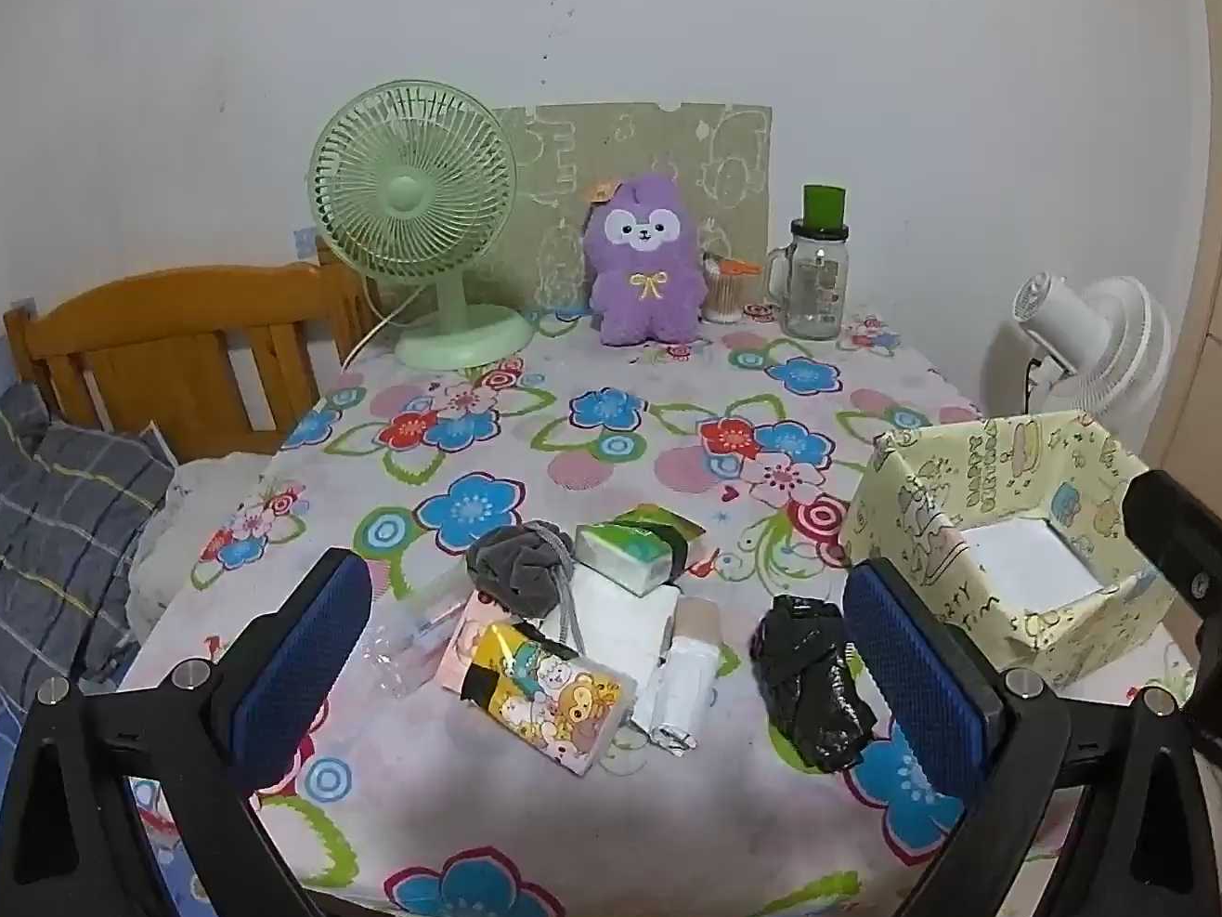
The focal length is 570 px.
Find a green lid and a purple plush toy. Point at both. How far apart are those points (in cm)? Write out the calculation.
Green lid: at (823, 200), depth ≈ 60.5 cm
Purple plush toy: at (643, 233), depth ≈ 66.1 cm
Gap in the image plane ≈ 21.1 cm
Depth gap = 66.1 − 60.5 = 5.6 cm
Distance = √(gap in the image plane² + depth gap²) = √(21.1² + 5.6²) = 21.8 cm
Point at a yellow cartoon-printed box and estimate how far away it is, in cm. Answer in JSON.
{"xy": [1060, 468], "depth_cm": 32.1}
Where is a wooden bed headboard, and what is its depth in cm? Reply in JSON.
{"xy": [152, 334], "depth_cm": 74.9}
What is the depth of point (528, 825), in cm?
20.3
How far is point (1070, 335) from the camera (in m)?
0.63
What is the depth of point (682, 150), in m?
0.71
